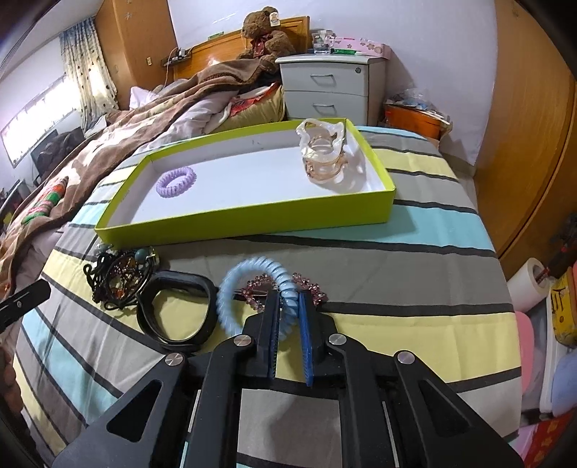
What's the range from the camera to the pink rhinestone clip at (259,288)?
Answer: 13.6 centimetres
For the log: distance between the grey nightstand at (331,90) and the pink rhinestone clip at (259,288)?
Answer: 90.0 centimetres
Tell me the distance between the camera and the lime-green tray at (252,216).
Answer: 15.5 centimetres
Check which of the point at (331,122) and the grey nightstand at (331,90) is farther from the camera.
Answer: the grey nightstand at (331,90)
